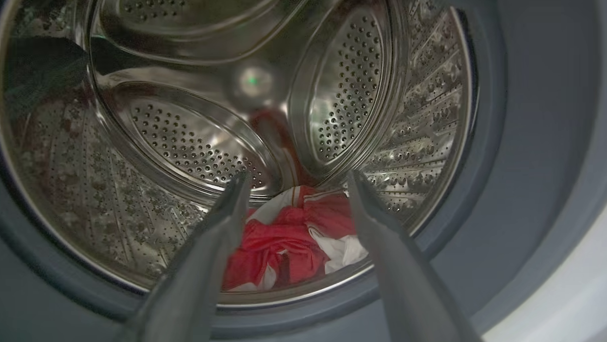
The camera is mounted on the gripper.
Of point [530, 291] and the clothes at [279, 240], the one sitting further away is the clothes at [279, 240].
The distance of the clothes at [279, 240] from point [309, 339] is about 15 cm.
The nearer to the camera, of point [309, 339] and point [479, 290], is point [479, 290].
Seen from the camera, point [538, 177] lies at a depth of 14 cm.
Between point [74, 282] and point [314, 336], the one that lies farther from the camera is point [314, 336].
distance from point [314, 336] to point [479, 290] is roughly 14 cm
